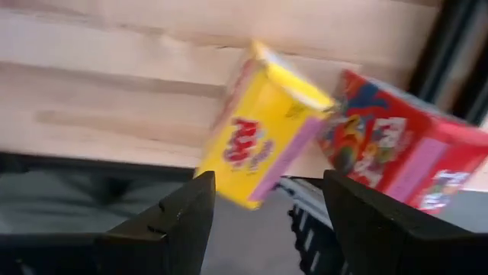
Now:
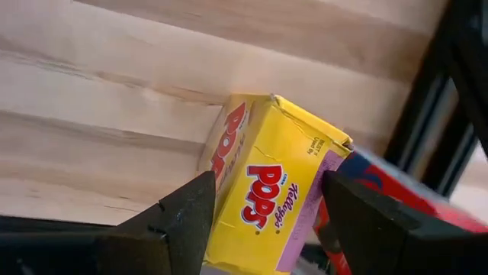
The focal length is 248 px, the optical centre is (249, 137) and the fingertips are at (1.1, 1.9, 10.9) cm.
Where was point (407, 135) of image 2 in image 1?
[430, 62]
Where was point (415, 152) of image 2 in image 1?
[439, 78]
